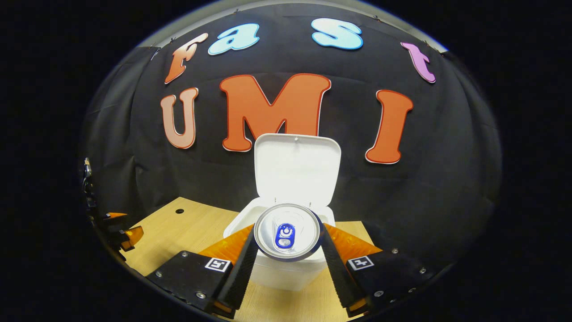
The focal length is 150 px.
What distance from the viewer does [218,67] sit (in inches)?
13.43

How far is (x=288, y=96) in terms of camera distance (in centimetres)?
36.6

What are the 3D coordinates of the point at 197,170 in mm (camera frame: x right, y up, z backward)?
(-411, -27, -562)

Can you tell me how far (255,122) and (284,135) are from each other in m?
0.18

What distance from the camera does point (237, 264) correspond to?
0.07 meters

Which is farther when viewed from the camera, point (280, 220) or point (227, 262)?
point (280, 220)

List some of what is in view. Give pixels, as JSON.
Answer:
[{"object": "open bin", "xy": [286, 268]}]

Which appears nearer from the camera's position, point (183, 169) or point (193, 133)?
point (193, 133)

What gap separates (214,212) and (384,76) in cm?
96.8

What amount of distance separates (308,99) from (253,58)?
0.24 m

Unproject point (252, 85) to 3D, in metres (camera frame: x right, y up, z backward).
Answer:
(-0.103, 0.271, -0.361)

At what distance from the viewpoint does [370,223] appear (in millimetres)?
564

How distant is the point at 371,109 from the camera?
35.4 cm

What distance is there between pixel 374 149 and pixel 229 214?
2.284 ft

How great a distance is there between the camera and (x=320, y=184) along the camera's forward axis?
0.992ft

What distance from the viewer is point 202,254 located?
0.236ft

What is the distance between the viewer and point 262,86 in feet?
1.19

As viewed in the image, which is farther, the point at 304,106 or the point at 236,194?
the point at 236,194
